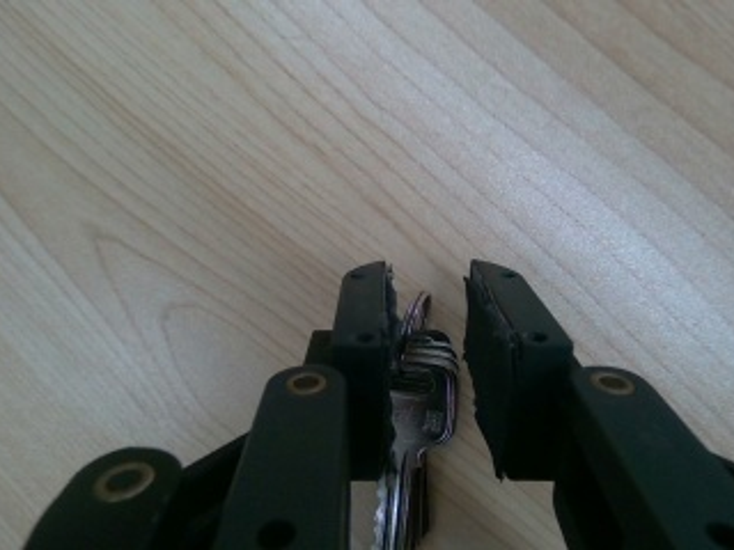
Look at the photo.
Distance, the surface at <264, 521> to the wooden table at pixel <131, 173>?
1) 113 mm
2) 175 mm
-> 1
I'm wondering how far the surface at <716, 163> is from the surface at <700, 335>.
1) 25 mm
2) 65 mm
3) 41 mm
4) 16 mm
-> 3
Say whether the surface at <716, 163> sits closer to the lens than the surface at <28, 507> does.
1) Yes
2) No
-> 1
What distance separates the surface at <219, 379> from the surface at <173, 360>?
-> 13 mm.
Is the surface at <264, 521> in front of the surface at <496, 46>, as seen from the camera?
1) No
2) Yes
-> 2
